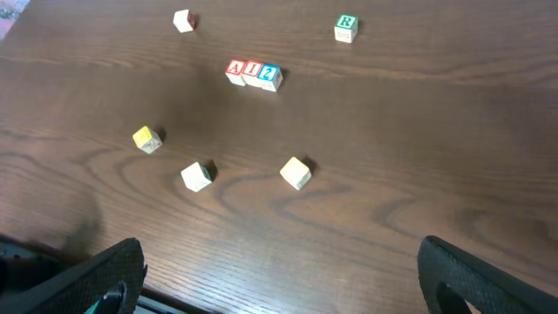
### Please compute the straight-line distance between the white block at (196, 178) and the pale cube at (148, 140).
12.3 cm

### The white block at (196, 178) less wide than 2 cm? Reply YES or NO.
NO

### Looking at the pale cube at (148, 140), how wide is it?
4.4 cm

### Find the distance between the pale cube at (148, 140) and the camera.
47.3 cm

